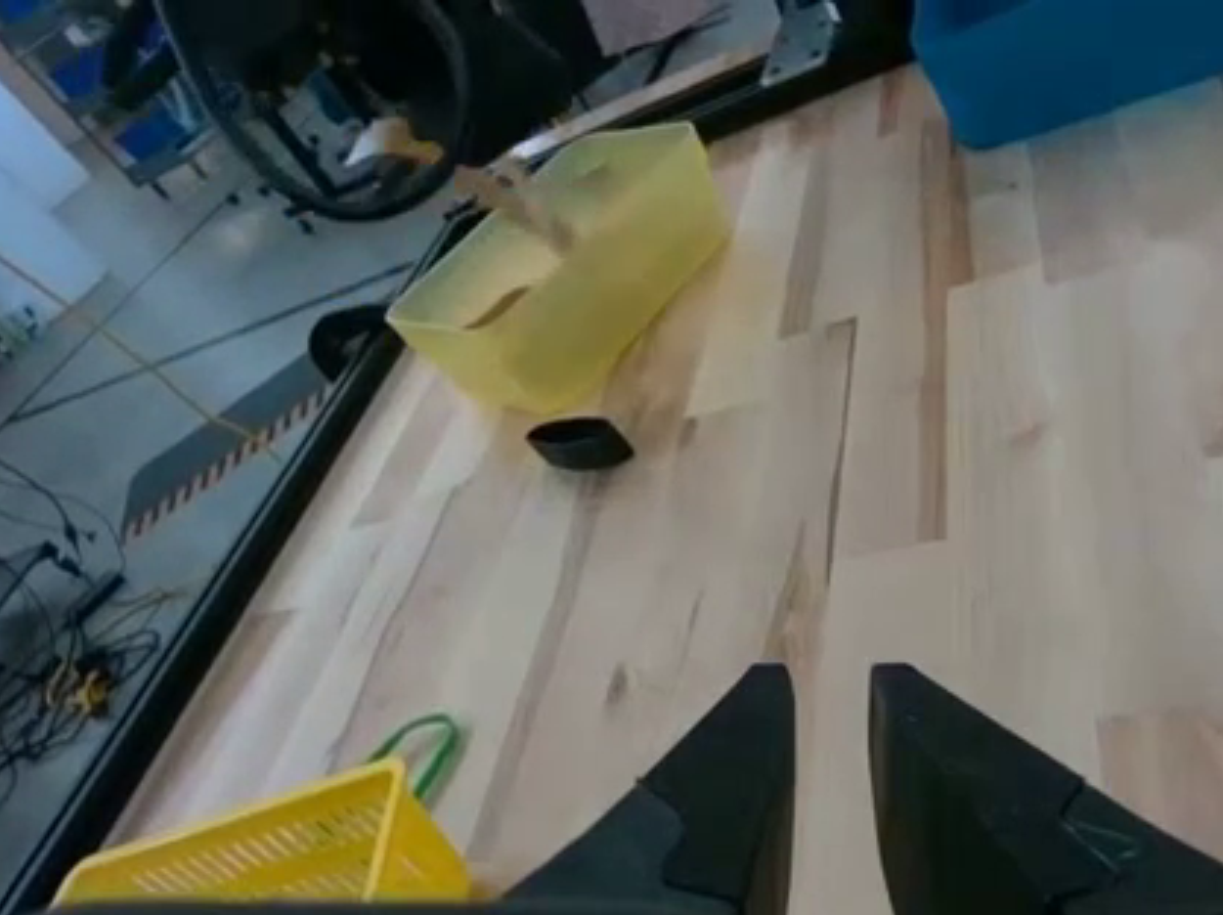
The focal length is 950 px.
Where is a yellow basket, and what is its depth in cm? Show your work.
Position in the image: (523, 318)
Endpoints: (455, 381), (703, 153)
Apparent size = sqrt((703 - 455)^2 + (381 - 153)^2) = 337 px
Real size ≈ 19.3 cm
Depth = focal length * real size / apparent size = 950 * 19.3 / 337 = 54.4 cm
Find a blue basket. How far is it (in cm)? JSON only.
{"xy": [1033, 63], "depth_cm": 47.3}
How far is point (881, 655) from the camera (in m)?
0.317
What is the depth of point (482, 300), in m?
0.596
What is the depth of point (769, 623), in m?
0.349
